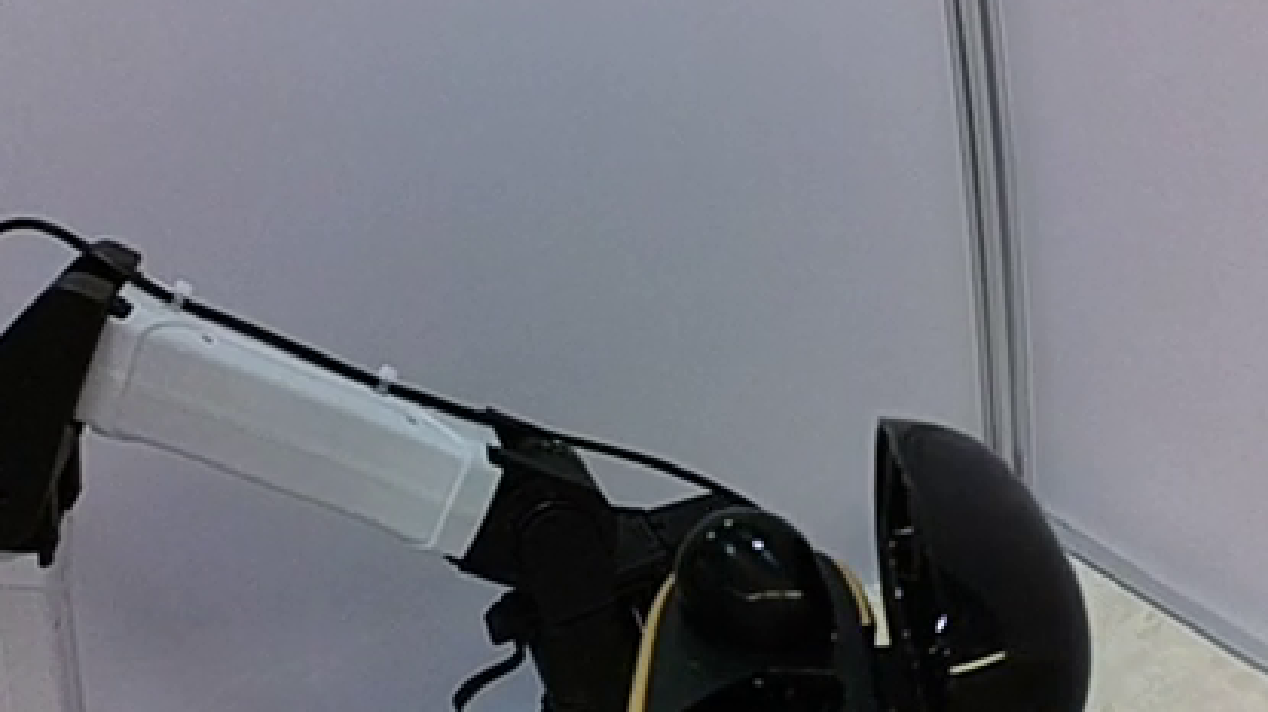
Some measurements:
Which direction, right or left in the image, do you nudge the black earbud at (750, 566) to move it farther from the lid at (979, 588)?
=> left
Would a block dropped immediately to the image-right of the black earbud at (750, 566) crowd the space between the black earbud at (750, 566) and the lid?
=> yes
